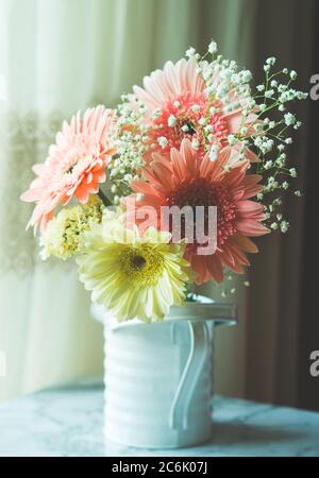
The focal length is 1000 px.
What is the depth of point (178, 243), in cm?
81.9
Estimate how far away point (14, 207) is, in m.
1.14
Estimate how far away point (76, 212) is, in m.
0.89
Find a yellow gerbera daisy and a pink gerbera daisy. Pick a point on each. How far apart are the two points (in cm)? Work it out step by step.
Yellow gerbera daisy: pixel (133, 271), depth ≈ 83.2 cm
Pink gerbera daisy: pixel (206, 191), depth ≈ 83.0 cm
Offset in the image plane ≈ 9.0 cm
Depth offset = 83.2 - 83.0 = 0.2 cm
Straight-line distance = sqrt(offset in the image plane^2 + depth offset^2) = sqrt(9.0^2 + 0.2^2) = 9.0 cm
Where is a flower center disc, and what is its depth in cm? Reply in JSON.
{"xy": [204, 200], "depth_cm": 82.9}
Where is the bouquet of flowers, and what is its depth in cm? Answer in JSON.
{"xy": [168, 182], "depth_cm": 82.0}
